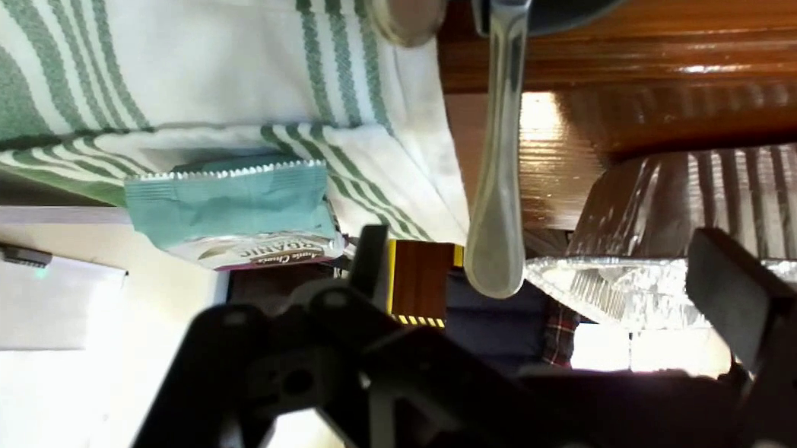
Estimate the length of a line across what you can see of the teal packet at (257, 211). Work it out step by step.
Actual span ≈ 8.9 cm
Opposite edges: (132, 223), (330, 205)
Span in the image = √((330 - 132)² + (223 - 205)²) = 199 px
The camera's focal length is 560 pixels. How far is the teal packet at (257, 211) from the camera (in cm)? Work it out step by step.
Depth = focal length · actual span / span in the image = 560 · 8.9 / 199 = 25.0 cm
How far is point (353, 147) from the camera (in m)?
0.262
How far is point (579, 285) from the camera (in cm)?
32.3
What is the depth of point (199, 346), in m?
0.099
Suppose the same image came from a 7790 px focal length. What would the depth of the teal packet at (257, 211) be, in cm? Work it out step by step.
Depth = focal length · actual span / span in the image = 7790 · 8.9 / 199 = 348.4 cm
